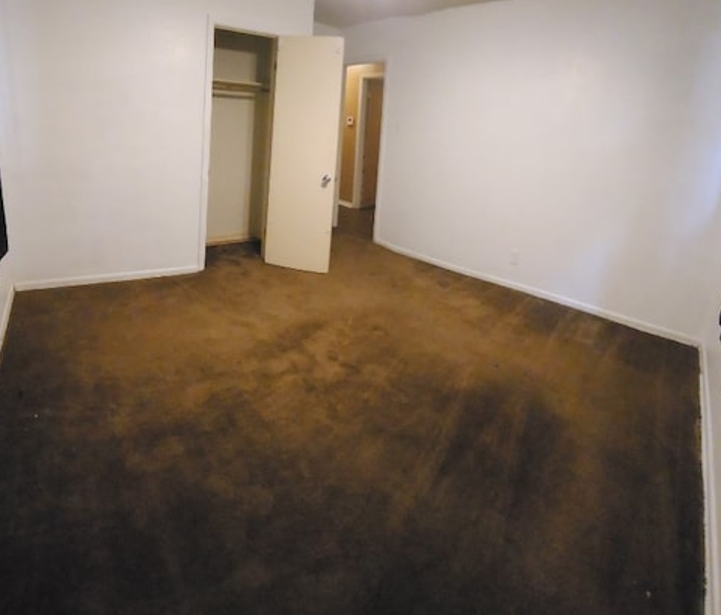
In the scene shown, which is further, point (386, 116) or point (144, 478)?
point (386, 116)

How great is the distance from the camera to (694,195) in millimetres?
3431

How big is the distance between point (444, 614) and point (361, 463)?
0.64 m

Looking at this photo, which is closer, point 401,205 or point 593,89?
point 593,89

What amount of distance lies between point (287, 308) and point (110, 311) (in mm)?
1221

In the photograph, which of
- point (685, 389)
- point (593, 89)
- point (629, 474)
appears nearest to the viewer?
point (629, 474)

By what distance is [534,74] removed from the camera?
3.93 meters

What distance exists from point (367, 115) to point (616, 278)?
4309 millimetres

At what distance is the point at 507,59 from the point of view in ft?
13.3

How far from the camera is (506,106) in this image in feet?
13.6

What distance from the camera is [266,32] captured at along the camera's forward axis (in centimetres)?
375

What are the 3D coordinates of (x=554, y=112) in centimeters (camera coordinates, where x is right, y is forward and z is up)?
(155, 390, 159)

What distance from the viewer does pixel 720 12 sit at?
10.2ft

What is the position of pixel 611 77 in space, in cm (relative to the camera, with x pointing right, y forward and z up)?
(183, 357, 170)

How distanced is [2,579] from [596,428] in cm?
247

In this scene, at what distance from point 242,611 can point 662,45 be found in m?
4.06

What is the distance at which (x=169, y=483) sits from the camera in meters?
1.82

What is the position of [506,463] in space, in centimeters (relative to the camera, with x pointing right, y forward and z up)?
(61, 219, -66)

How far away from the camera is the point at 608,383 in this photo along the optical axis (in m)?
2.95

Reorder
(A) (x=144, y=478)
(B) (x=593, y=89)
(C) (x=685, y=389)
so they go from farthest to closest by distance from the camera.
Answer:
(B) (x=593, y=89) → (C) (x=685, y=389) → (A) (x=144, y=478)

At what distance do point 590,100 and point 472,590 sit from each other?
352 centimetres

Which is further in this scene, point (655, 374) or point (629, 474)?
point (655, 374)

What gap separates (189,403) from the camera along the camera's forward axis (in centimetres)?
228
